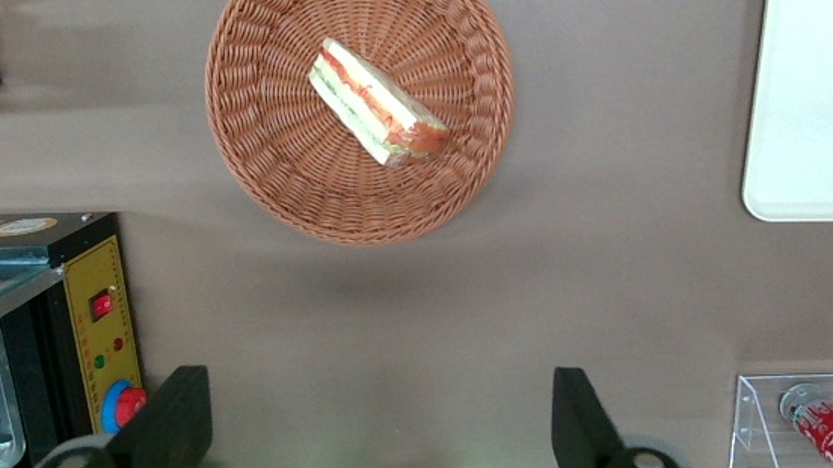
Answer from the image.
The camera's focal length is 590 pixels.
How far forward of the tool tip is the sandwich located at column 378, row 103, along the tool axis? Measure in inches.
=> About 14.0in along the axis.
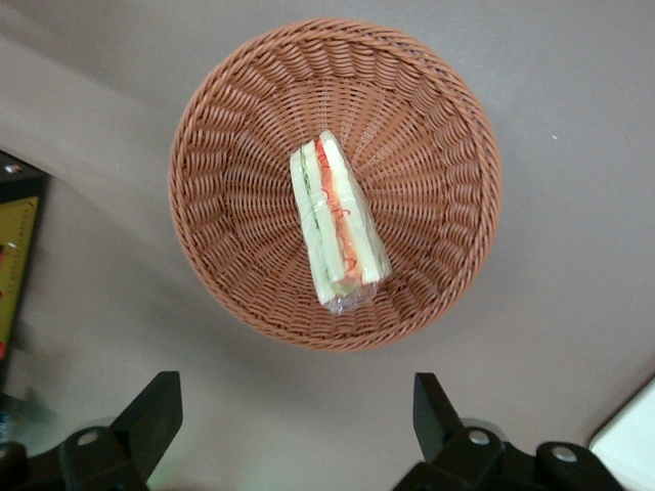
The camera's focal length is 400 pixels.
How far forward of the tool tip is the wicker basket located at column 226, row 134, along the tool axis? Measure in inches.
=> About 9.3in along the axis.
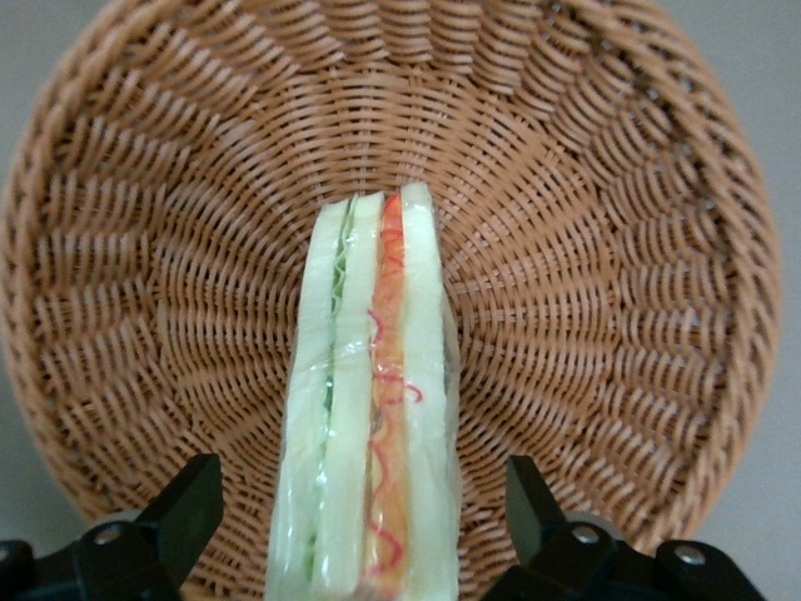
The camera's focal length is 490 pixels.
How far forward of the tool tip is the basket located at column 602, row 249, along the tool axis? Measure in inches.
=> About 2.3in along the axis.
